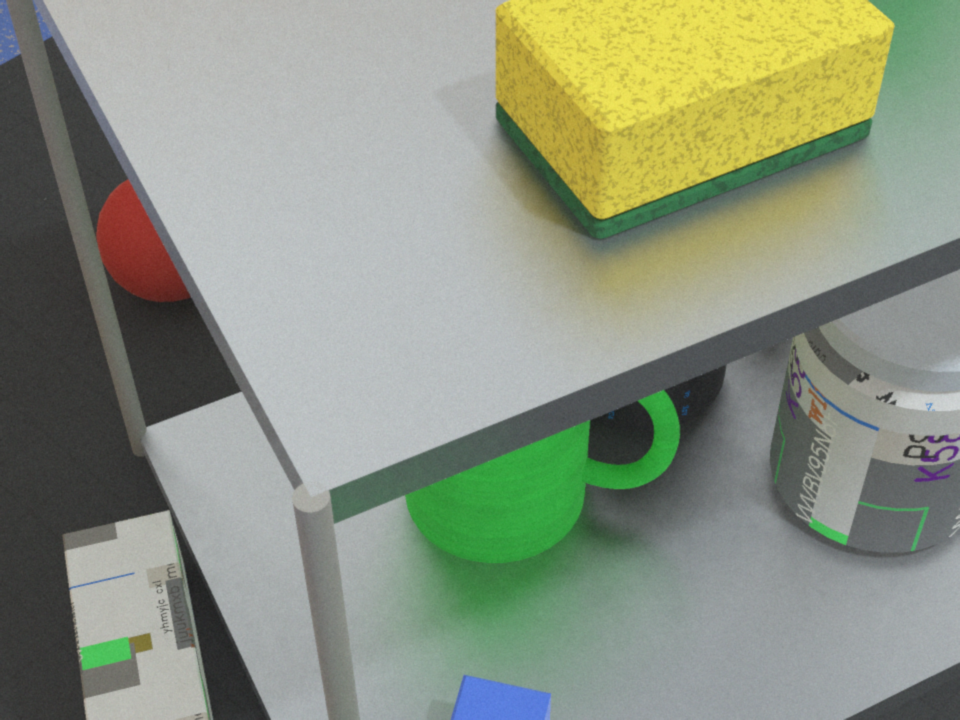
How far is the sponge @ <681, 94> from me, looking through this camera (inches)? No need to be exact. Somewhere near 15 in.
Can you tell how much farther the camera is from point <389, 45> than from point <653, 150> (inches)? No need to be exact. Looks like 3 in.
which is nearer, point <412, 375> or point <682, 614> Point <412, 375> is in front.
What's the camera's distance to point <492, 590> (inches)? No need to be exact. Roughly 26 in.
